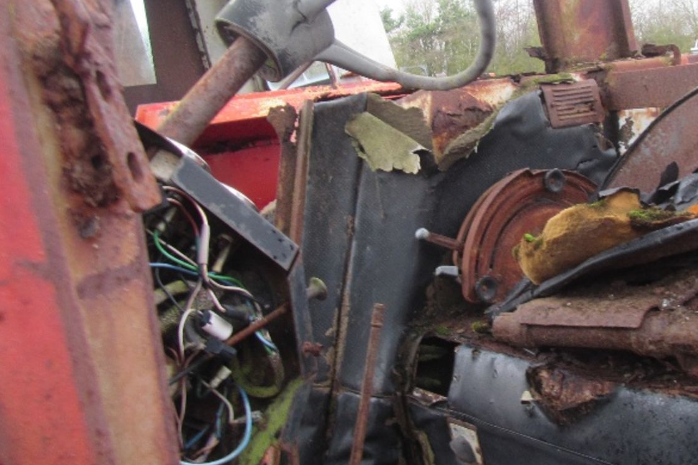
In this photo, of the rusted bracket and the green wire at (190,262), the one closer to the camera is the rusted bracket.
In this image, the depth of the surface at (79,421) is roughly 764 mm.
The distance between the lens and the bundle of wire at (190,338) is 1285 mm.
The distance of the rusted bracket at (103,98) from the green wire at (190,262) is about 571 mm.
